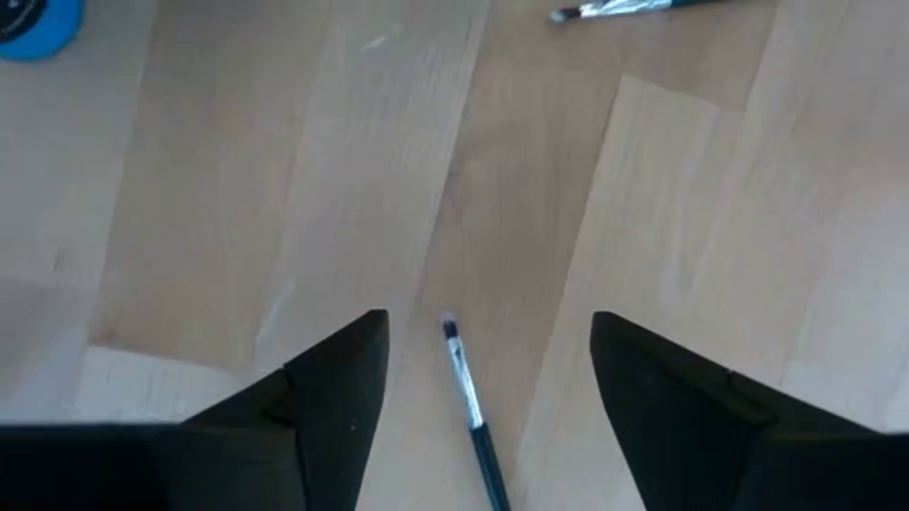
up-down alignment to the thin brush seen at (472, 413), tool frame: down 49 millimeters
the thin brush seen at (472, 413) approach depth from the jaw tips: 30 millimeters
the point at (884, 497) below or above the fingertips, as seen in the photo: below
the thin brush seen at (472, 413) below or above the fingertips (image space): below
